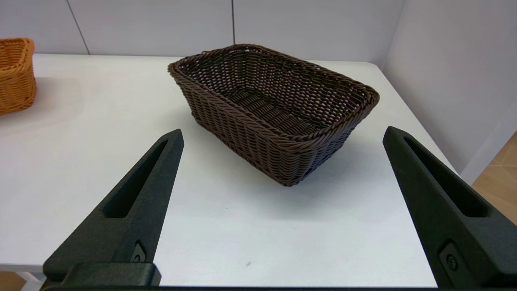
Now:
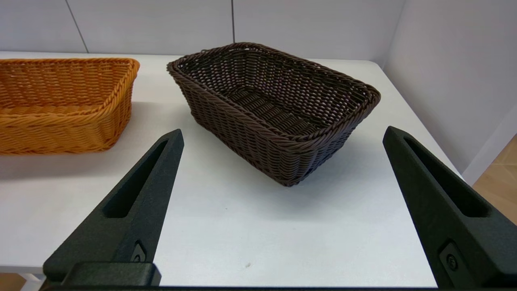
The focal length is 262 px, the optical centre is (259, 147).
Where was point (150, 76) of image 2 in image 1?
[150, 77]
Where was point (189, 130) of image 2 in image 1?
[189, 130]
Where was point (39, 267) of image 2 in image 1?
[41, 266]
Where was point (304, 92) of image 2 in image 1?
[304, 93]
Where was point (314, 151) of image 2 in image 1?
[313, 151]
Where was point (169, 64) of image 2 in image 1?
[170, 65]
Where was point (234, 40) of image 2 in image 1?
[234, 41]
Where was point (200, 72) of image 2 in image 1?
[201, 74]
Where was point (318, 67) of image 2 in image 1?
[318, 68]
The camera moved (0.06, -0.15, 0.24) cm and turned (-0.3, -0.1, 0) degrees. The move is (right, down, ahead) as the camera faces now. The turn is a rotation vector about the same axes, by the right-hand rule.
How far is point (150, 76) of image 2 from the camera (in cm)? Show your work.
Match in image 1: (150, 77)
Lens distortion: small
Without the rotation = (150, 77) rotated by (0.3, 0.1, 0) degrees = (150, 76)
Disparity in x = 150 - 150 = 0 px, too small to triangulate
Depth by eye ≈ 60.1 cm
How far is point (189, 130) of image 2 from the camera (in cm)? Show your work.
Match in image 1: (189, 130)
Lens distortion: small
Without the rotation = (189, 130) rotated by (0.3, 0.1, 0) degrees = (189, 129)
Disparity in y = 129 - 130 = -1 px, too small to triangulate
Depth by eye ≈ 43.7 cm
